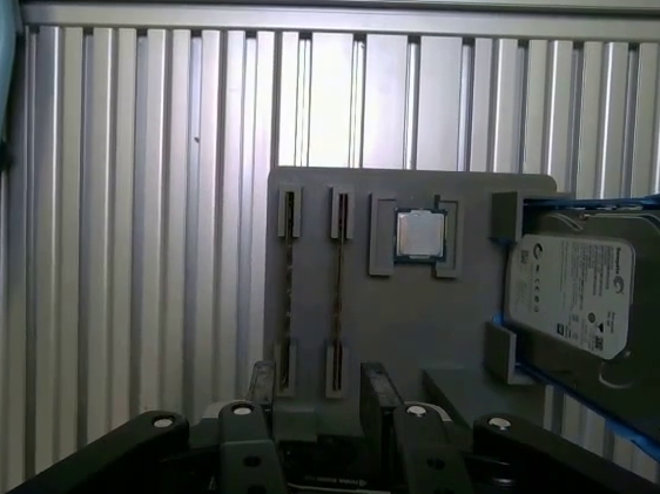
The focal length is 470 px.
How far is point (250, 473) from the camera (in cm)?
8.4
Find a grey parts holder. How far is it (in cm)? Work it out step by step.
Location: (411, 316)
Opposite edges: (266, 302), (501, 308)
Size in the image = √((501 - 266)² + (308 - 302)²) = 235 px
Actual size ≈ 16.9 cm
Depth = focal length × actual size / size in the image = 470 × 16.9 / 235 = 33.8 cm
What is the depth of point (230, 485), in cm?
8.0
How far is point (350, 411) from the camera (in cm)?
33.7
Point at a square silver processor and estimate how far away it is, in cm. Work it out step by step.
Location: (419, 228)
Opposite edges: (421, 210), (421, 259)
Size in the image = 259 - 210 = 49 px
Actual size ≈ 3.4 cm
Depth = focal length × actual size / size in the image = 470 × 3.4 / 49 = 32.6 cm
